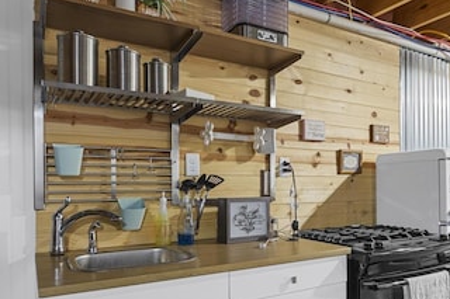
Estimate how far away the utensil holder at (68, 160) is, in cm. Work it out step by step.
Endpoints: (68, 144), (68, 177)
True span ≈ 15.5 cm
Apparent span = 177 − 144 = 33 px
Focal length ≈ 390 px
Depth = focal length × true span ÷ apparent span = 390 × 15.5 ÷ 33 = 183.2 cm
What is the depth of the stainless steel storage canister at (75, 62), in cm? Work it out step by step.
Endpoints: (78, 31), (78, 85)
True span ≈ 23.5 cm
Apparent span = 85 − 31 = 54 px
Depth = focal length × true span ÷ apparent span = 390 × 23.5 ÷ 54 = 169.7 cm
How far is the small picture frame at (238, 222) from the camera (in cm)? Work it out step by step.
Endpoints: (216, 219), (270, 219)
True span ≈ 30.7 cm
Apparent span = 270 − 216 = 54 px
Depth = focal length × true span ÷ apparent span = 390 × 30.7 ÷ 54 = 221.7 cm
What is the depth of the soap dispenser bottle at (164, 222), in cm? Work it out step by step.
Endpoints: (163, 192), (163, 245)
True span ≈ 28.6 cm
Apparent span = 245 − 192 = 53 px
Depth = focal length × true span ÷ apparent span = 390 × 28.6 ÷ 53 = 210.5 cm
